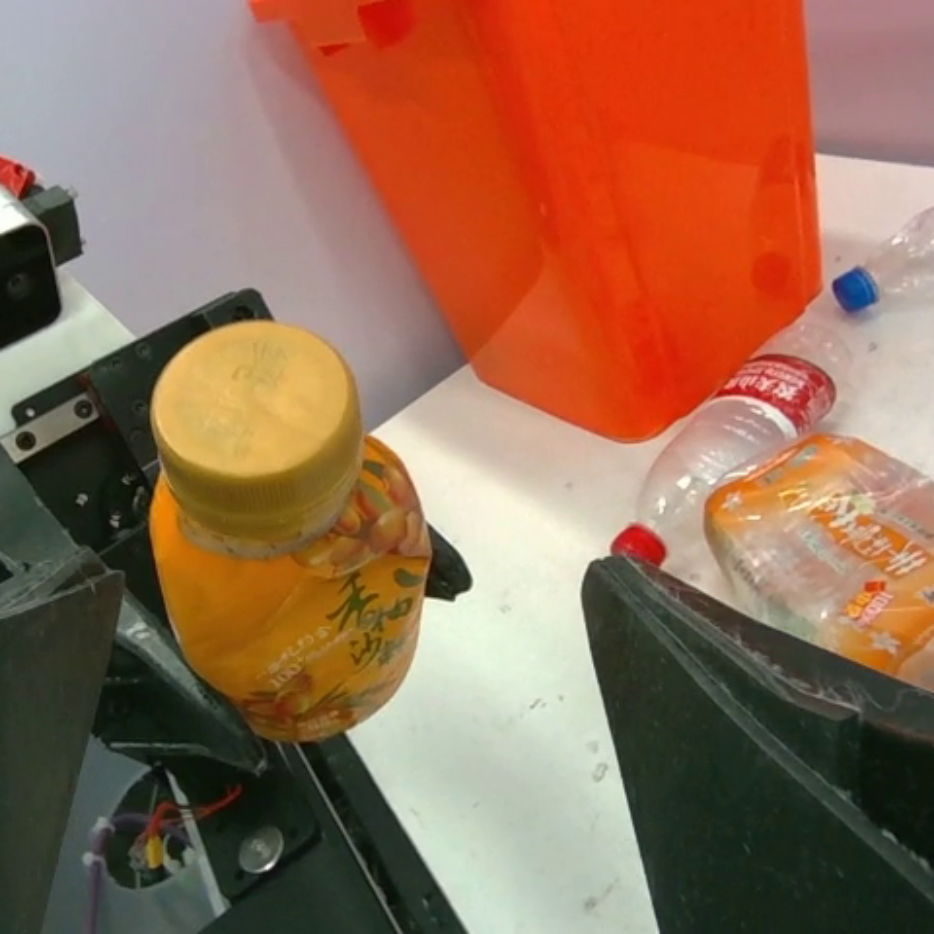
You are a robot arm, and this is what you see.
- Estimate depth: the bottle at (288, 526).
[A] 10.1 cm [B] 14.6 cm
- [B] 14.6 cm
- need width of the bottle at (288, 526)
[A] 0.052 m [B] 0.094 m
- [A] 0.052 m
